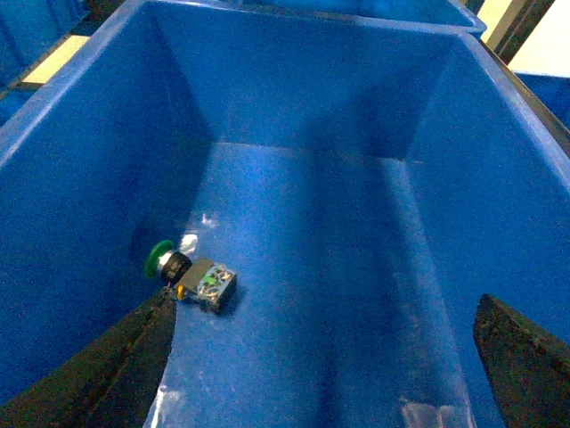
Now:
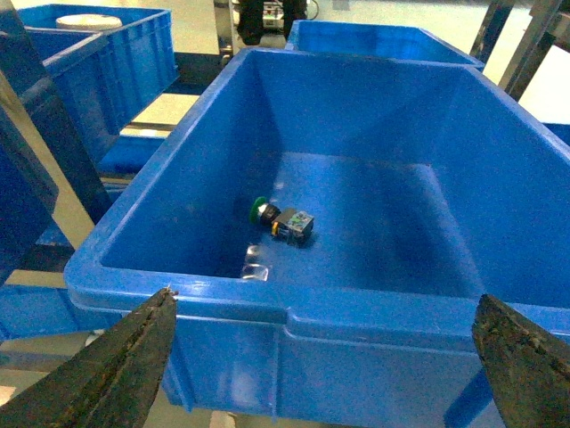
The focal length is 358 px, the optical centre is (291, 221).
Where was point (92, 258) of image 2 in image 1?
out of view
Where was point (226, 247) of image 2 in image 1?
[111, 320]
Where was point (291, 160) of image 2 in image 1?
[223, 157]
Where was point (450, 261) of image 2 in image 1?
[418, 327]
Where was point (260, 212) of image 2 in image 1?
[161, 265]
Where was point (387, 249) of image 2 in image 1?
[338, 309]
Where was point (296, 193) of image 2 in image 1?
[222, 216]
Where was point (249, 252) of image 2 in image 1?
hidden
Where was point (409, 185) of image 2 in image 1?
[375, 194]
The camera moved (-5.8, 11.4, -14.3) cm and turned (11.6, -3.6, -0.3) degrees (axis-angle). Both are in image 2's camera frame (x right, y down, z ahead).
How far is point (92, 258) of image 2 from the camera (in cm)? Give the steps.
Match in image 1: out of view, so can't triangulate
Depth ≈ 18.4 cm
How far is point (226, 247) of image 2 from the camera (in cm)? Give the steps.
Match in image 1: (111, 320)
Lens distortion: small
With the camera's turn undone = (111, 320) rotated by (-11.6, 3.6, 0.3) degrees = (125, 398)
Parallax in y = 398 − 247 = 151 px
Pixels from centre = 398 − 221 = 177 px
Depth = (focal length × move down − pixels from centre × move ahead) ÷ parallax = (358 × 11.4 − 177 × (-14.3)) ÷ 151 = (4081.2 − (-2531.1)) ÷ 151 = 6612.3 ÷ 151 = 43.8 cm
